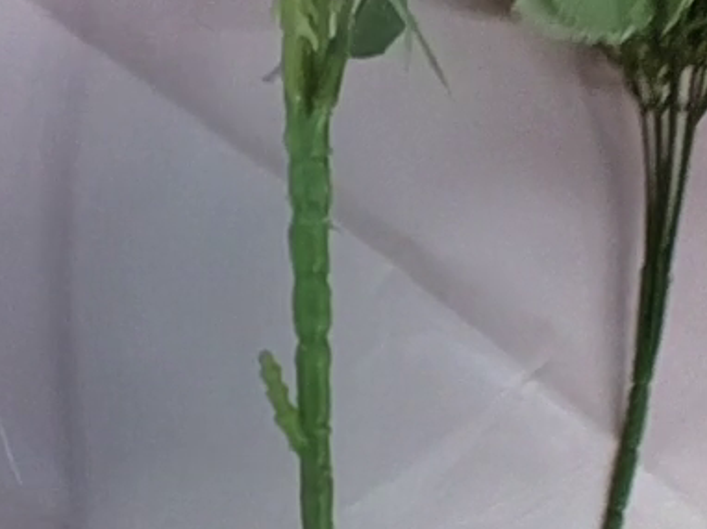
In camera coordinates, point (426, 383) has a depth of 16.2 cm.
The z-distance from the camera to point (102, 43) is 16.7 cm.
When point (13, 67) and point (54, 489) are compared by distance to the camera, the closer is point (54, 489).
Point (245, 409) and point (426, 383) sit about 4.7 cm from each other.
Relative to the camera, point (400, 378) sits at a depth of 16.1 cm.
In camera coordinates, point (459, 404) has a depth of 16.2 cm.
